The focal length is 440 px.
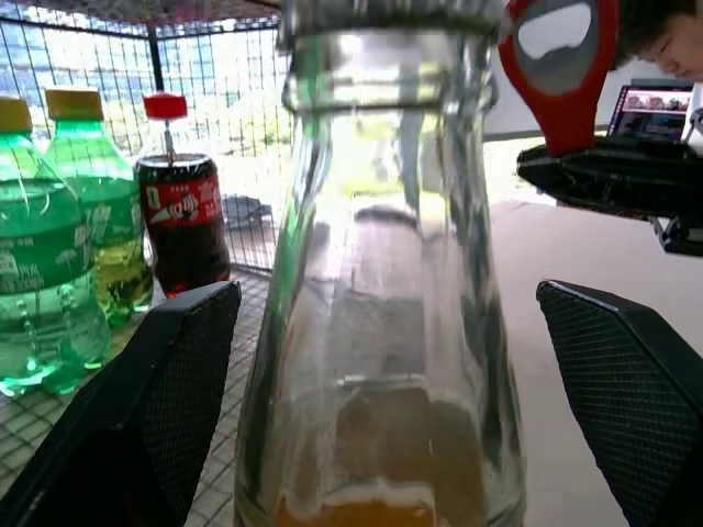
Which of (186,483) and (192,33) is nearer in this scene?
(186,483)

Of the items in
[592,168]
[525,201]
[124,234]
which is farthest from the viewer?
[525,201]

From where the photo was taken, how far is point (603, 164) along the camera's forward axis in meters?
0.183

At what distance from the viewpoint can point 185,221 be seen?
1.039 ft

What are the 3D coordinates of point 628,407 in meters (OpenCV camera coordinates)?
(0.043, 0.023, 0.067)

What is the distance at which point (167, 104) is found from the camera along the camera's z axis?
0.301 meters

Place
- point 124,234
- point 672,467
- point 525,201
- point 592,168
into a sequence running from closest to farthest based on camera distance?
point 672,467 → point 592,168 → point 124,234 → point 525,201

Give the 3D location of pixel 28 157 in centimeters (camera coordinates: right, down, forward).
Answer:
(-16.3, -5.3, 21.6)

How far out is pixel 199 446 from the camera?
7.3 centimetres

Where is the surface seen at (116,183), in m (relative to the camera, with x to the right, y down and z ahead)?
(-0.153, -0.051, 0.280)

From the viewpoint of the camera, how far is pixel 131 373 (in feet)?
0.202

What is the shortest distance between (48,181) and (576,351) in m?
0.251

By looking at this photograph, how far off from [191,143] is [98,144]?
6.5cm

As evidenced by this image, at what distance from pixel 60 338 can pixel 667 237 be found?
1.001ft

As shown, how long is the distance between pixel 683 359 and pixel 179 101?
322mm

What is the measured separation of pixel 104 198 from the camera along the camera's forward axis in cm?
27.3

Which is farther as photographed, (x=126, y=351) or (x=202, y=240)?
(x=202, y=240)

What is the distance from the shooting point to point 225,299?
0.090 m

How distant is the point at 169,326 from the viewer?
0.227ft

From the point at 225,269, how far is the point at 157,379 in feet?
1.028

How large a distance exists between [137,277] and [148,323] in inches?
10.52

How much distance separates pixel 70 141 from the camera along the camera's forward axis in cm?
26.6

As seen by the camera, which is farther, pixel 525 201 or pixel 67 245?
pixel 525 201
